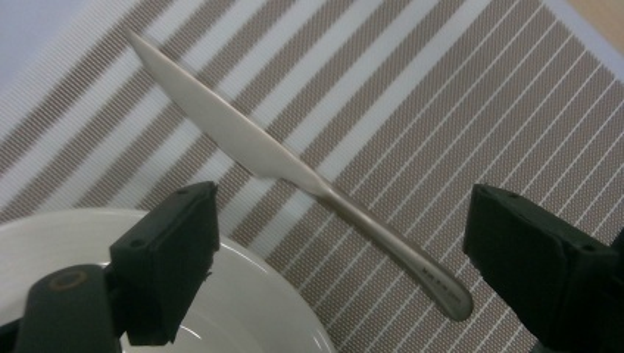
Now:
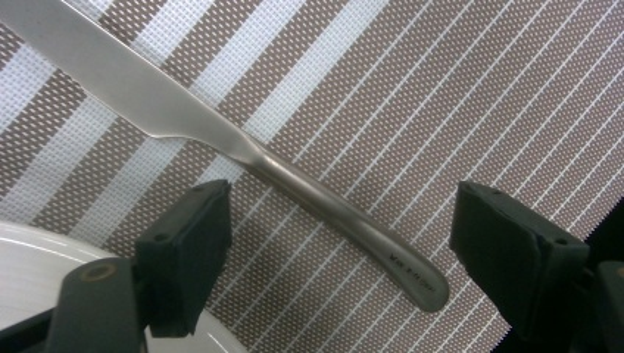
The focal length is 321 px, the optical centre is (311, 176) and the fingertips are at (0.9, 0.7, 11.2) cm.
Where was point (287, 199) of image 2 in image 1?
[344, 223]
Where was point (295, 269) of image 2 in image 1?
[349, 278]
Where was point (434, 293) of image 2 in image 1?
[460, 303]
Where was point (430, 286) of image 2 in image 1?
[456, 296]
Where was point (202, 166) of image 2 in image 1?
[286, 197]
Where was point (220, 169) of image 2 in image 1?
[298, 200]
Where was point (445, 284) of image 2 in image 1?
[469, 296]
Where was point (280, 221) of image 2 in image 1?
[339, 239]
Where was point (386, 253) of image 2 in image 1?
[419, 267]
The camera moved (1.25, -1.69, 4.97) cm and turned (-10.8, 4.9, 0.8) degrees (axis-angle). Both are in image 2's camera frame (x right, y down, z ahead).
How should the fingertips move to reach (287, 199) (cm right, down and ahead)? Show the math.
Same point in image 1: (344, 223)
Lens distortion: small
Without the rotation = (344, 223) rotated by (10.8, -4.9, -0.8) degrees = (316, 162)
Shift in y = 162 − 199 = -37 px
Pixels from centre = 162 − 176 = -14 px
Depth = (focal length × move down − pixels from centre × move ahead) ÷ shift = (321 × (-1.69) − (-14) × 4.97) ÷ (-37) = (-542.49 − (-69.58)) ÷ (-37) = -472.91 ÷ (-37) = 12.8 cm
Right of the camera = (x − centre x) × depth ÷ focal length = (287 − 311) × 12.8 ÷ 321 = -1.0 cm
Down from the camera = (y − centre y) × depth ÷ focal length = (199 − 176) × 12.8 ÷ 321 = 0.9 cm
Offset = (right, down, depth) − fingertips = (-1.0, 0.9, 12.8) − (0.9, 0.7, 11.2) = (-1.9, 0.2, 1.6) cm
Would closing now pinch that exact spot? maybe
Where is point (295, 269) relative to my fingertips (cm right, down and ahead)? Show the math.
Same point in image 1: (349, 278)
Lens distortion: small
Without the rotation = (349, 278) rotated by (10.8, -4.9, -0.8) degrees = (321, 214)
Shift in y = 214 − 269 = -55 px
Pixels from centre = 214 − 176 = 38 px
Depth = (focal length × move down − pixels from centre × move ahead) ÷ shift = (321 × (-1.69) − 38 × 4.97) ÷ (-55) = (-542.49 − 188.86) ÷ (-55) = -731.35 ÷ (-55) = 13.3 cm
Right of the camera = (x − centre x) × depth ÷ focal length = (295 − 311) × 13.3 ÷ 321 = -0.7 cm
Down from the camera = (y − centre y) × depth ÷ focal length = (269 − 176) × 13.3 ÷ 321 = 3.9 cm
Offset = (right, down, depth) − fingertips = (-0.7, 3.9, 13.3) − (0.9, 0.7, 11.2) = (-1.6, 3.2, 2.1) cm
Would closing now pinch that exact spot? no
